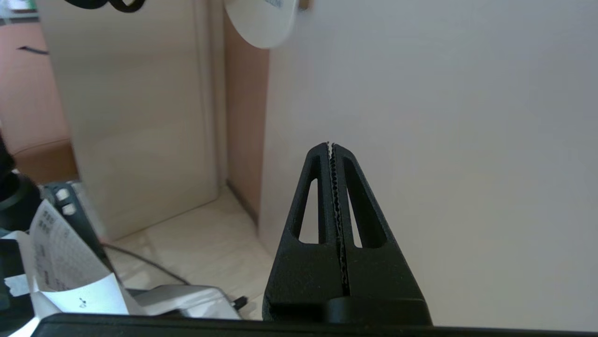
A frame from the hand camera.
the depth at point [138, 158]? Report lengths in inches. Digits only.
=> 37.2
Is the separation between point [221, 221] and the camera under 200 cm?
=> yes
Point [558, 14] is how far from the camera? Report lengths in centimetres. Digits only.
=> 29.9
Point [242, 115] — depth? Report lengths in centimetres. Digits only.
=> 101.4
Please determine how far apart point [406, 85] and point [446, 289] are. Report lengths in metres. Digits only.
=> 0.369
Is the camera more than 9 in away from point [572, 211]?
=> yes
